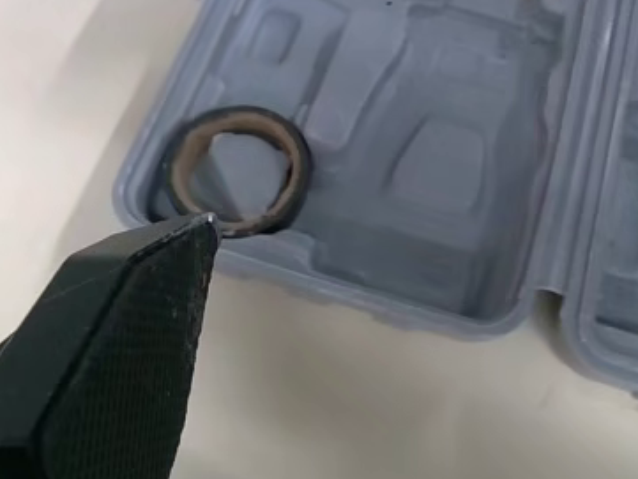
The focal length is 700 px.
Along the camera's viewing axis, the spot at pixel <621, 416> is 0.19 m out.
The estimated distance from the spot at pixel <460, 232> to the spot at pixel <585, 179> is 0.04 m.
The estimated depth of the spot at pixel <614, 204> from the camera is 0.20 m.
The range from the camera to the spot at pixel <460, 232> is 0.21 m.
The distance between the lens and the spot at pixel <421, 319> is 0.19 m.
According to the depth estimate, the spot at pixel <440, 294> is 0.20 m from the camera.
